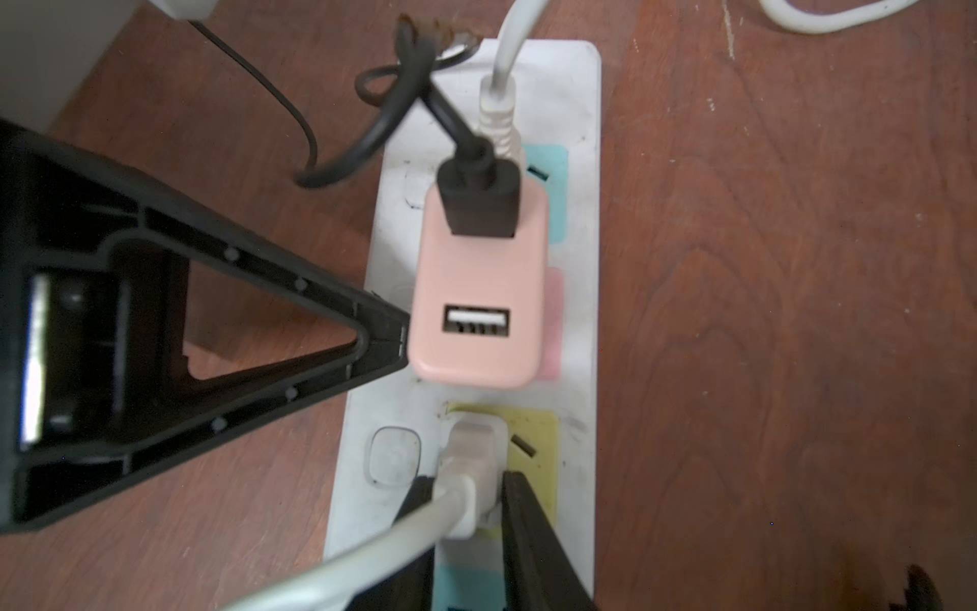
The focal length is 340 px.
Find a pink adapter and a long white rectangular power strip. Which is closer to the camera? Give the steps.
Pink adapter: at (476, 314), depth ~ 6.4 cm
Long white rectangular power strip: at (398, 408), depth ~ 10.6 cm
Depths: 6.4 < 10.6
Answer: pink adapter
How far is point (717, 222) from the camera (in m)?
0.141
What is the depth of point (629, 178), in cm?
14.7
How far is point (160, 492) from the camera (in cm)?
13.4
